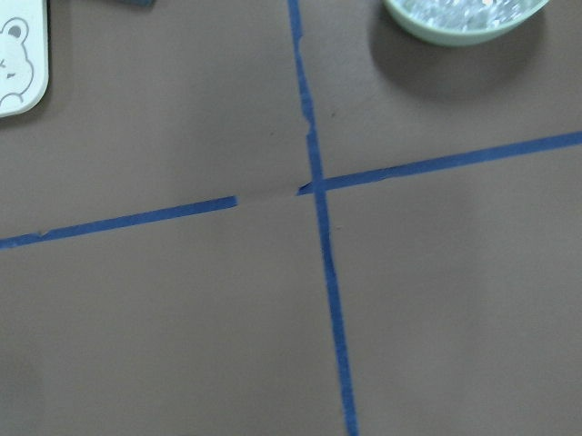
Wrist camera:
> How far is the surface at (36, 167) away from the surface at (316, 344)?
31 cm
> Please tell me the depth of the surface at (463, 153) as seen from the camera.
34 cm
> What's the range from the camera to the surface at (316, 344)?
34 cm
> Let me check the distance from the surface at (463, 153) to the surface at (309, 403).
24 cm
